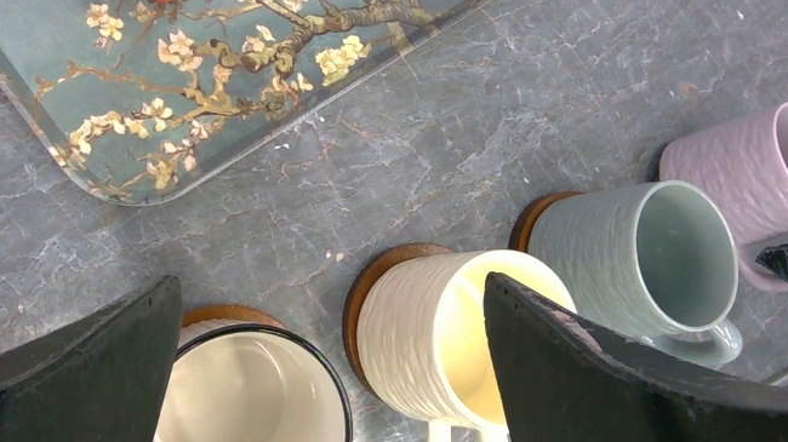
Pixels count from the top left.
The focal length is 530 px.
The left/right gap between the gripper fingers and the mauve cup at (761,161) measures 29.5 cm to the right.
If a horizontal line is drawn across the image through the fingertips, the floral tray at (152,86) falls above it.
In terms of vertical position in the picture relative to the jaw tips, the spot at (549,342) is further down.
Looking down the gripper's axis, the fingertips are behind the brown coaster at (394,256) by 11.7 cm.
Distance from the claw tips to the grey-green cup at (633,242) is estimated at 22.4 cm.
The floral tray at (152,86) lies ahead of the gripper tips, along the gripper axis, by 17.7 cm.
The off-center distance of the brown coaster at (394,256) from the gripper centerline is 4.0 cm to the right.
